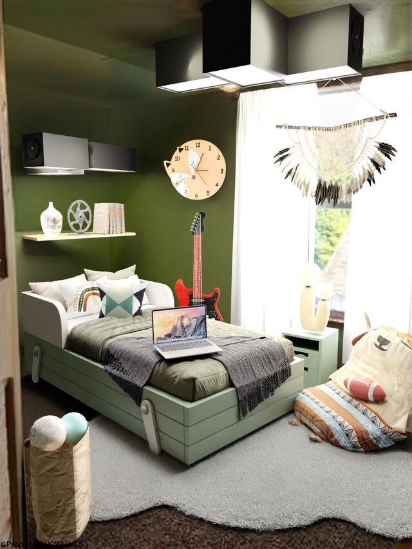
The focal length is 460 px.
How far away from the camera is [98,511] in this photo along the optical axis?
217 centimetres

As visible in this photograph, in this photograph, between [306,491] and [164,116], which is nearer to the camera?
[306,491]

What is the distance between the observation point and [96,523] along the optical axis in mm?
2102

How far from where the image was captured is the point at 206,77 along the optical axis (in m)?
3.01

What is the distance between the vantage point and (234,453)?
8.82 feet

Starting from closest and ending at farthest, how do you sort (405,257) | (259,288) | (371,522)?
1. (371,522)
2. (405,257)
3. (259,288)

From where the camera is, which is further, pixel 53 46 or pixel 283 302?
pixel 283 302

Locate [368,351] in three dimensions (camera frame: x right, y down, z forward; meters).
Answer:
(1.09, 0.52, 3.11)

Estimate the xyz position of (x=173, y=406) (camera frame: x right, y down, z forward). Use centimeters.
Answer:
(-18, 72, 252)

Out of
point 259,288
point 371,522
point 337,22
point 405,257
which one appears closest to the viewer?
point 371,522

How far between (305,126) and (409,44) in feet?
2.75

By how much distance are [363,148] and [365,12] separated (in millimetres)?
931

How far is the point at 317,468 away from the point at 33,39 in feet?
10.0

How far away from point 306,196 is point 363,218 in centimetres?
48

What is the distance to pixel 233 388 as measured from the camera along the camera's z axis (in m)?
2.72

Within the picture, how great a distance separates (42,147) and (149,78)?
1045mm

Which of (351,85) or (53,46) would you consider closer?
(53,46)

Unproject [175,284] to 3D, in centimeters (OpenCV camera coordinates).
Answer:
(-29, 9, 441)

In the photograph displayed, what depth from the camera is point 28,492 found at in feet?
7.70

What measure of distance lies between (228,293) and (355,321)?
117 centimetres

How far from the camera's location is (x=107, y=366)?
297 centimetres

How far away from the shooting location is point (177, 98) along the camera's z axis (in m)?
4.34

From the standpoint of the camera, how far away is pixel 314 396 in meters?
3.04
